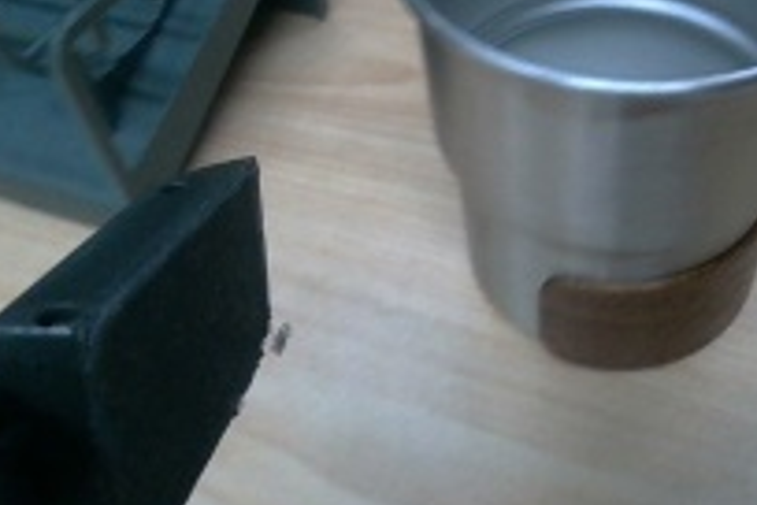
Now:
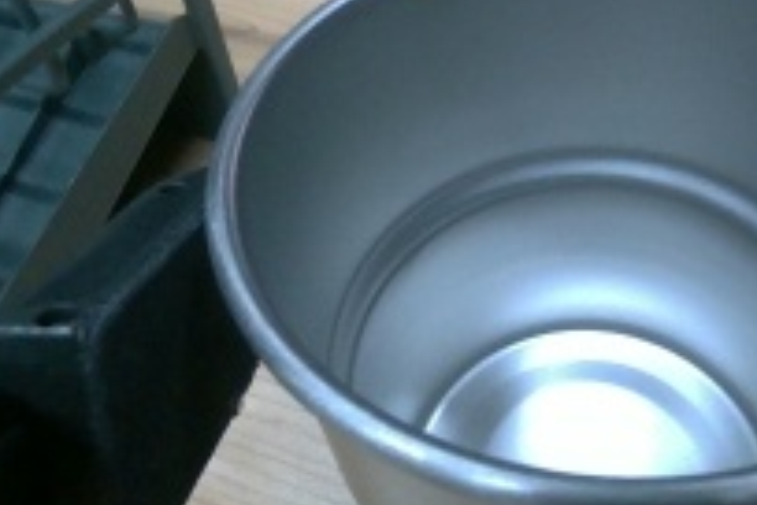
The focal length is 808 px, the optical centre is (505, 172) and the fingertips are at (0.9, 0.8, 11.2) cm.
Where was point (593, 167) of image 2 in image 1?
out of view
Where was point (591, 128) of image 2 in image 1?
out of view
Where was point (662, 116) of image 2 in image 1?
out of view
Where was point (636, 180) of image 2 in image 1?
[641, 4]
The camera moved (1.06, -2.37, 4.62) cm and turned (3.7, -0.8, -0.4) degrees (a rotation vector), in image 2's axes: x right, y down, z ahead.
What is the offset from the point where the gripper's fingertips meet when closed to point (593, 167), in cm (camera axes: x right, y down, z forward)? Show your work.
Match in image 1: out of view, so can't triangulate
Depth by eye ≈ 11.2 cm
Right of the camera = (x - centre x) · depth / focal length = (593 - 505) · 11.2 / 808 = 1.2 cm
Down from the camera = (y - centre y) · depth / focal length = (167 - 172) · 11.2 / 808 = -0.1 cm
Offset = (right, down, depth) - fingertips = (1.2, -0.1, 11.2) - (0.9, 0.8, 11.2) = (0.3, -0.9, 0.0) cm
Between the fingers? yes
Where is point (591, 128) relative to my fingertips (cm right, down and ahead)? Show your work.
Match in image 1: out of view, so can't triangulate
Depth by eye ≈ 10.8 cm
Right of the camera = (x - centre x) · depth / focal length = (591 - 505) · 10.8 / 808 = 1.1 cm
Down from the camera = (y - centre y) · depth / focal length = (128 - 172) · 10.8 / 808 = -0.6 cm
Offset = (right, down, depth) - fingertips = (1.1, -0.6, 10.8) - (0.9, 0.8, 11.2) = (0.2, -1.4, -0.4) cm
Between the fingers? maybe
